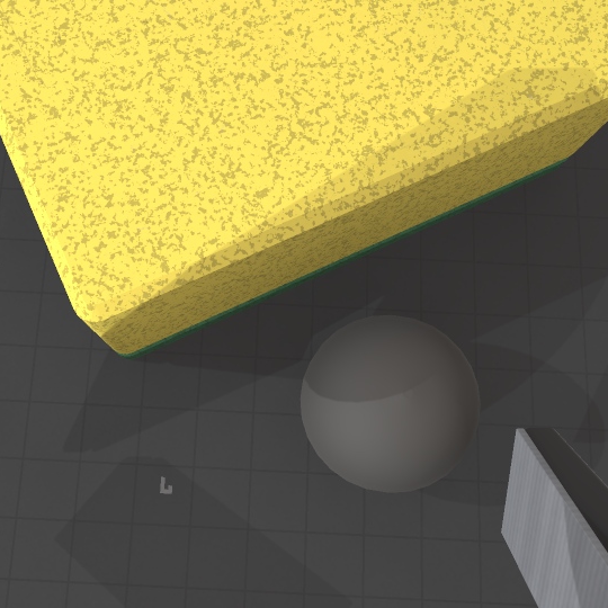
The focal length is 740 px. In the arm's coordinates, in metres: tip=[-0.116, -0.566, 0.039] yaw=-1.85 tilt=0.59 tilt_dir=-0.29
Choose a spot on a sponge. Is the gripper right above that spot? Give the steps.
Sponge: at (276, 133)
Where the gripper would land: (247, 481)
Offset right in the image ≈ 0.004 m
Offset up in the image ≈ 0.053 m
Image right, in the arm's axes = (cos(yaw), sin(yaw)) = (cos(-1.85), sin(-1.85)) = (-0.276, -0.961)
Image up, in the arm's axes = (-sin(yaw), cos(yaw)) = (0.961, -0.276)
Move = offset right · image right + offset up · image up = 0.004 · (-0.276, -0.961) + 0.053 · (0.961, -0.276) = (0.050, -0.018) m
New position = tip + move = (-0.116, -0.566) + (0.050, -0.018) = (-0.066, -0.584) m
Distance to move = √(0.050² + (-0.018)²) = 0.053 m
Lined up (within 0.02 m)? 0.053 ≥ 0.02, so no
